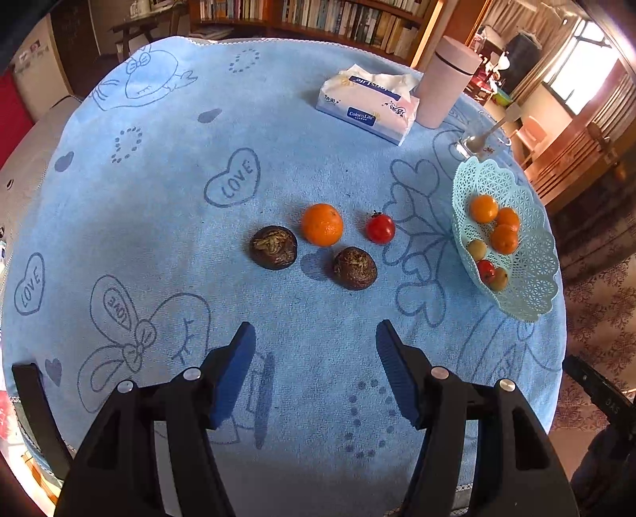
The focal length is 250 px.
width of the dark brown wrinkled fruit located at [354, 266] in scene	4.0 centimeters.
width across the red tomato located at [381, 227]	2.8 centimeters.
the red tomato located at [381, 227] depth	22.7 centimeters.
depth at the dark brown wrinkled fruit located at [354, 266]	20.9 centimeters.
